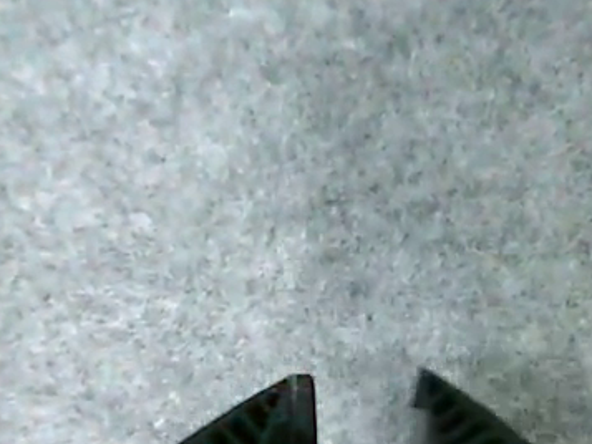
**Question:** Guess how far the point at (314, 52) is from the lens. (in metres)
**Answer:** 0.132 m

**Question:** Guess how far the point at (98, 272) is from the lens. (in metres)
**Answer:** 0.143 m

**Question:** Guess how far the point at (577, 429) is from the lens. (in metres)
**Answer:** 0.145 m

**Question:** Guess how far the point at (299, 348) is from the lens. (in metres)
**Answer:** 0.144 m

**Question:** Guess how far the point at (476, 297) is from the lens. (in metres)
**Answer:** 0.140 m

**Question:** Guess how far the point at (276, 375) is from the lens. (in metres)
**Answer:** 0.146 m

